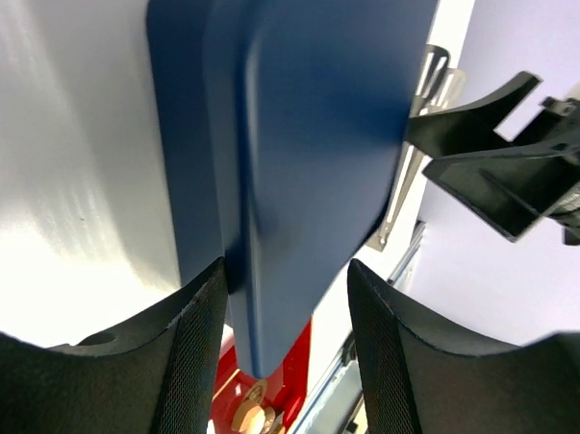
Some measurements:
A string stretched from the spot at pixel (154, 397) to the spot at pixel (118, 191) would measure 123 millimeters.
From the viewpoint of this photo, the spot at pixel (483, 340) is 63 millimeters away.
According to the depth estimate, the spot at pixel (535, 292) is 846 millimeters from the camera.
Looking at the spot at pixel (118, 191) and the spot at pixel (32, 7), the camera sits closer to the spot at pixel (32, 7).
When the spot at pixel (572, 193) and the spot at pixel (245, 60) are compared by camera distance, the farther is the spot at pixel (572, 193).
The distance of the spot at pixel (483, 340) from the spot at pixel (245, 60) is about 78 millimeters.
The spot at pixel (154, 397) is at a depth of 64 millimeters.
